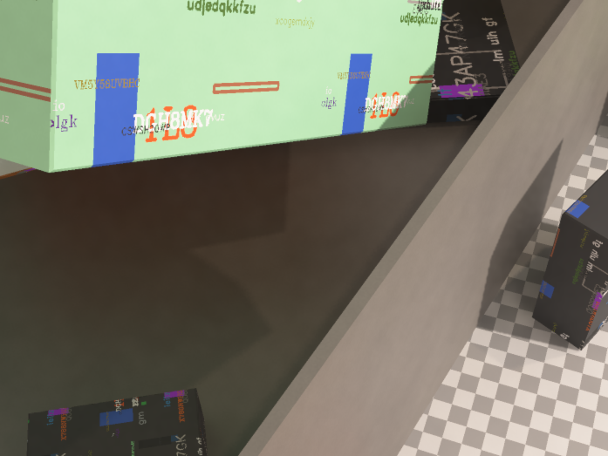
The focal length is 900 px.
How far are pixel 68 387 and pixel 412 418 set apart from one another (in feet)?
0.56

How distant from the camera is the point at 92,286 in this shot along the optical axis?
0.49 m

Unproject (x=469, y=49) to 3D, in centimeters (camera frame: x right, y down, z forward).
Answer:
(10.4, -11.2, 56.6)

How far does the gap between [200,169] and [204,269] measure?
0.08m

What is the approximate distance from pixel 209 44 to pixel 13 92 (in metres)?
0.06

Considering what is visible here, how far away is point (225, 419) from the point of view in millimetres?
433

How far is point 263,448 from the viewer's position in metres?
0.24

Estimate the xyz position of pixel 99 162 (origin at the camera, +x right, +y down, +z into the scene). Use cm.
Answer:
(-5.2, -1.7, 22.9)

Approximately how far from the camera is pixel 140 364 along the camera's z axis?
455 mm

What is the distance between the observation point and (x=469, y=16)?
1.925ft

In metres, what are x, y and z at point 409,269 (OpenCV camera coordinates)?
(0.035, 0.014, 0.299)

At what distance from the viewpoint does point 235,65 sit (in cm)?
26.3

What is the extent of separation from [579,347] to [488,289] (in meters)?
0.05

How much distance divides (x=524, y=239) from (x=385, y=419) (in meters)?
0.16

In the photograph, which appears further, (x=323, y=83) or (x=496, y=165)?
(x=496, y=165)

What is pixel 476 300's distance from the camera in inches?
17.04

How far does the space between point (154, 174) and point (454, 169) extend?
27.2cm

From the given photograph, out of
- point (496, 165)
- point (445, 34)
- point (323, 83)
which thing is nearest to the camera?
point (323, 83)

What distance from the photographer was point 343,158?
542mm

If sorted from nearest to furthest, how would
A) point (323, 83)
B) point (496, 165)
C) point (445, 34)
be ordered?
point (323, 83) → point (496, 165) → point (445, 34)

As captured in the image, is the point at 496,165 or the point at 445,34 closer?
the point at 496,165

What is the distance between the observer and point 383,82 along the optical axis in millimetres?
333
